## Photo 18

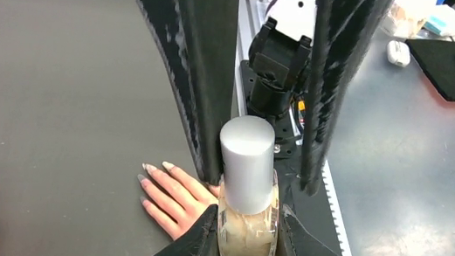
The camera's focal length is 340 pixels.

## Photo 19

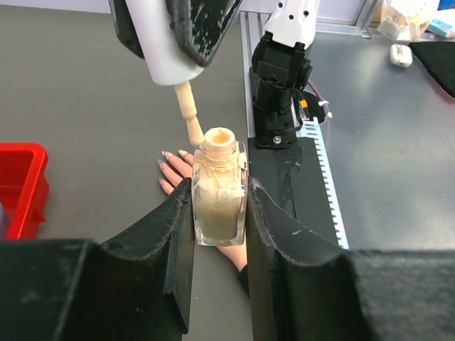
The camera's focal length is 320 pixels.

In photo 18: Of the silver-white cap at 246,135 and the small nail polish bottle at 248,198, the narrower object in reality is the silver-white cap.
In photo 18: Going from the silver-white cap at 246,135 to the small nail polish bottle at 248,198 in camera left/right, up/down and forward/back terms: 1 mm to the right, 19 mm down and 12 mm forward.
